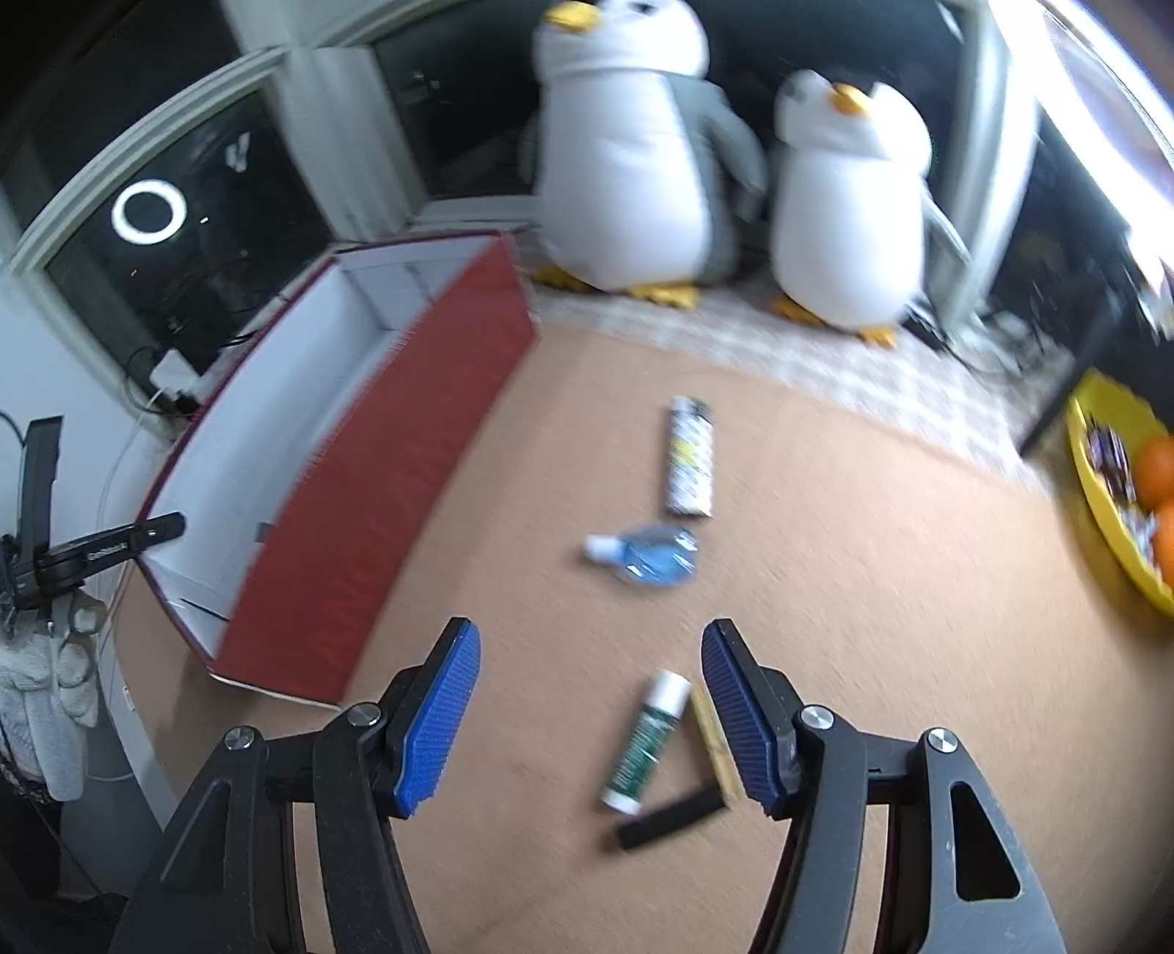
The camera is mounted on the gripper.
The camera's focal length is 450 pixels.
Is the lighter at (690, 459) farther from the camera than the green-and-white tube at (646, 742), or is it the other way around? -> The lighter, by depth.
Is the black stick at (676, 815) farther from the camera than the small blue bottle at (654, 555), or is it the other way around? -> The small blue bottle, by depth.
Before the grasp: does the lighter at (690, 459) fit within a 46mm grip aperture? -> Yes.
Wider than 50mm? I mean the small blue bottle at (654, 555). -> No.
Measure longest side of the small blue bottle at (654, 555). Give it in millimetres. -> I'd guess 60mm.
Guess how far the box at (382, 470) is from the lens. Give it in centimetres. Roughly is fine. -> Roughly 23cm.
